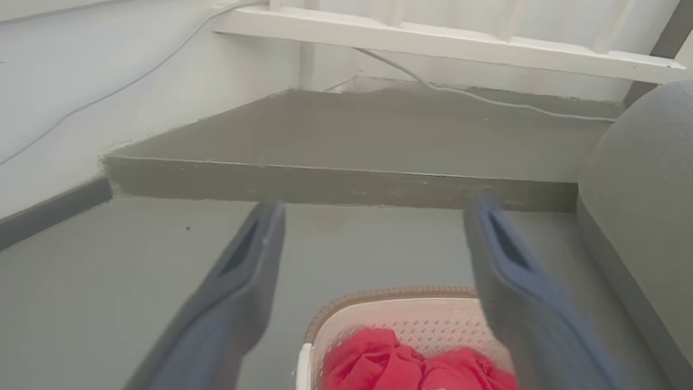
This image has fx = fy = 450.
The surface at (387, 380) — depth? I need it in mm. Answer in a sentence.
The depth of the surface at (387, 380) is 443 mm.
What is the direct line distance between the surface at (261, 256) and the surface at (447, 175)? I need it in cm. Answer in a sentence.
The Euclidean distance from the surface at (261, 256) to the surface at (447, 175) measures 73.5 cm.
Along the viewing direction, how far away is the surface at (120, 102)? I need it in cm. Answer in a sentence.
The range from the camera to the surface at (120, 102) is 68.6 cm.
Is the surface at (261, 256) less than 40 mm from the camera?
No
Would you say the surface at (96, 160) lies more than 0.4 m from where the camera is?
Yes
